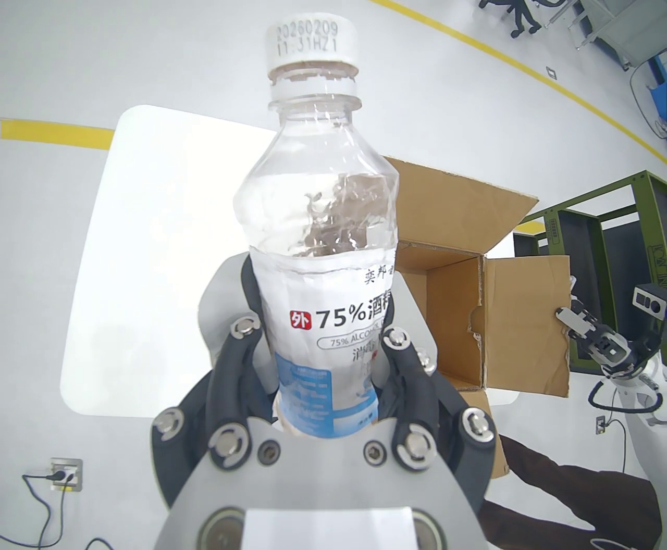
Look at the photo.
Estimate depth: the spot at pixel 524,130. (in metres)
about 1.805 metres
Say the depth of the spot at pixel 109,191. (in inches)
about 17.5 inches
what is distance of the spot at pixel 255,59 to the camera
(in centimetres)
about 125.3 centimetres
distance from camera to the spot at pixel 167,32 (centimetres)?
about 114.1 centimetres
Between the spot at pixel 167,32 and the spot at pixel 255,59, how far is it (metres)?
about 0.452 metres
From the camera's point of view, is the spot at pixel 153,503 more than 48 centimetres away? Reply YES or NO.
YES
